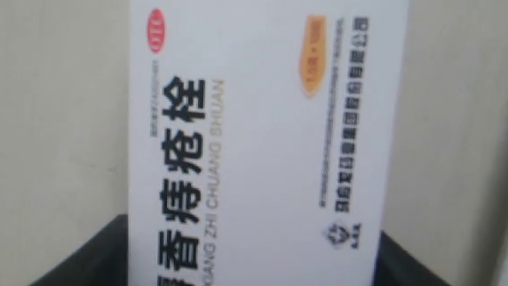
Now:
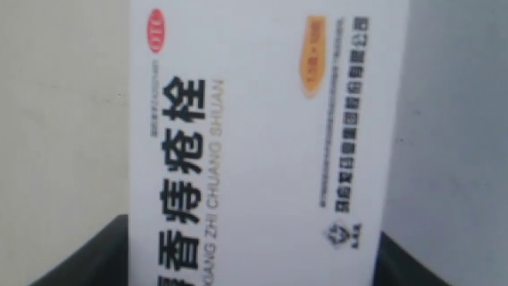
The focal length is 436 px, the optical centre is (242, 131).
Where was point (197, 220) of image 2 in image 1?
moved
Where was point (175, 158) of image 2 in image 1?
moved
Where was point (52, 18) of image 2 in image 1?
[107, 46]
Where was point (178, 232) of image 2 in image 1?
moved
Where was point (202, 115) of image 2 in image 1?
moved
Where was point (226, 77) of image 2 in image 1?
moved
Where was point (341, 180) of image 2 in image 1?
moved
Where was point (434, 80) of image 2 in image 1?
out of view
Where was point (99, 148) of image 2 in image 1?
hidden
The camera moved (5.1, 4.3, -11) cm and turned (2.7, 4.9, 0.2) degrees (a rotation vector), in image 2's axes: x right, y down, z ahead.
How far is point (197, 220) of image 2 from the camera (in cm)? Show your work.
Match in image 1: it moved, so can't triangulate
Depth by eye ≈ 9.8 cm
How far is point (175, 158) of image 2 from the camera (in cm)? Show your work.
Match in image 1: it moved, so can't triangulate
Depth by eye ≈ 9.7 cm
